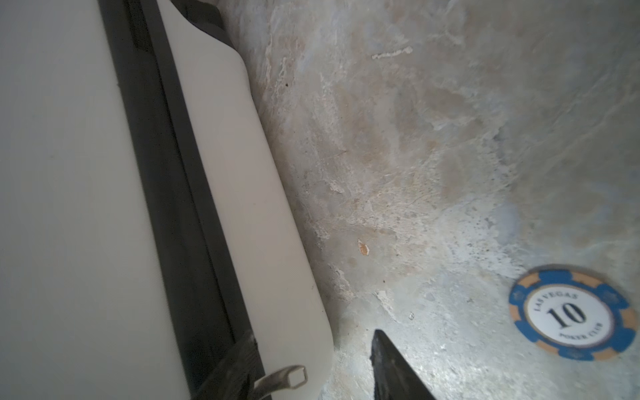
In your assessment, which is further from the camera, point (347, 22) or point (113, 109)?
point (347, 22)

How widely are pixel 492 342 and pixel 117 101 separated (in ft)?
0.817

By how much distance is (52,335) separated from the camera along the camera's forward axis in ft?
0.284

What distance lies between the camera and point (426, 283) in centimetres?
15.0

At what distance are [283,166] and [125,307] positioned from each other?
0.538 feet

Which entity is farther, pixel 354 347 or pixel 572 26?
pixel 354 347

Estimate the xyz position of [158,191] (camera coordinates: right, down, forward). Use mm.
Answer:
(-81, -12, 121)

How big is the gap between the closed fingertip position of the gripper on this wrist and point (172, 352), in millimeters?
68

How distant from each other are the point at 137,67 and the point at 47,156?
0.232 ft

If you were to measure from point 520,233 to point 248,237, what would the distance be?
0.522 ft

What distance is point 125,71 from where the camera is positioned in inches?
5.12

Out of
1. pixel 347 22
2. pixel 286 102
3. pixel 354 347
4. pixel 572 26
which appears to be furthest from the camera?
pixel 286 102

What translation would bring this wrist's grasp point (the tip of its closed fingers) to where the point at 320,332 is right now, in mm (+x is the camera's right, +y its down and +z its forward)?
(11, 40, 92)

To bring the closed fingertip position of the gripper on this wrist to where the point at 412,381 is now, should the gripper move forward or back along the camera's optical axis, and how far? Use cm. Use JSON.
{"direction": "back", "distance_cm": 3.1}

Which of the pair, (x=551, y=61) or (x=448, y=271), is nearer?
(x=551, y=61)

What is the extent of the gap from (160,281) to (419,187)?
159 mm

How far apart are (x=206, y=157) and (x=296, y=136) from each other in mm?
90

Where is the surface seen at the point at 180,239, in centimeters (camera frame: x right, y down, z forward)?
(-7.0, 1.2, 12.3)

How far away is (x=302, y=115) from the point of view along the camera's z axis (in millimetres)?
206

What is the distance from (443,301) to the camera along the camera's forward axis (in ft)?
0.474

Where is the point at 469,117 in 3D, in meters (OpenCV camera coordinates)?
(0.091, -0.051, 0.126)

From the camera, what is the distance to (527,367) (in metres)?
0.120

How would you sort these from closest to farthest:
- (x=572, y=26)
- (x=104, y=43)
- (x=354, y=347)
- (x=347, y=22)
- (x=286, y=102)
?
(x=572, y=26) → (x=104, y=43) → (x=347, y=22) → (x=354, y=347) → (x=286, y=102)

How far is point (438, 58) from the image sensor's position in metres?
0.132

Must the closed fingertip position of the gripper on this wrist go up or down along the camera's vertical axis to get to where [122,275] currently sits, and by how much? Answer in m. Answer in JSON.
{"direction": "up", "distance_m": 0.025}

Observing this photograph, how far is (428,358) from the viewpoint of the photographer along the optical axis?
15.4 cm

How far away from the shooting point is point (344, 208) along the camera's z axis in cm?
18.7
